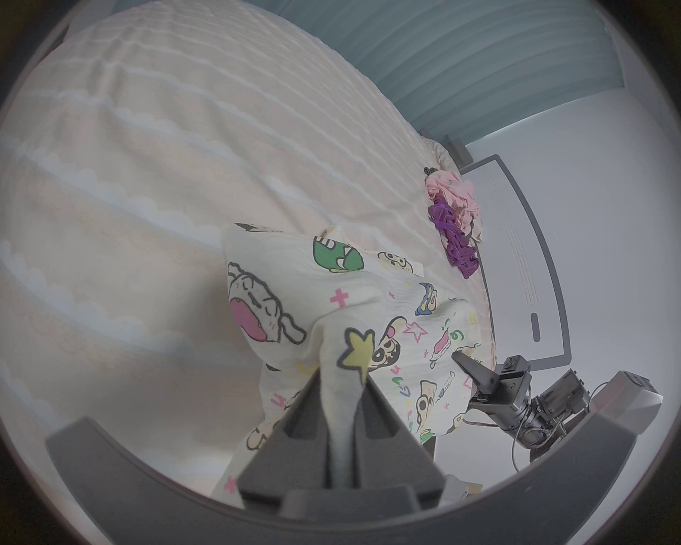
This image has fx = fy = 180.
Depth to point (344, 251), please.
Answer: approximately 4.8 in
How far back from point (199, 234) is point (463, 395) along the optical axis?
Answer: approximately 2.0 in
Find the depth of point (435, 389).
Answer: approximately 5.4 in
Pick the farther one: point (319, 103) or point (429, 192).
Answer: point (429, 192)
How far from the camera would you say point (340, 130) is?
Answer: approximately 11.2 in
I need the actual distance from point (319, 103) to point (199, 234), not the on-screen one.
Answer: approximately 13.3 in
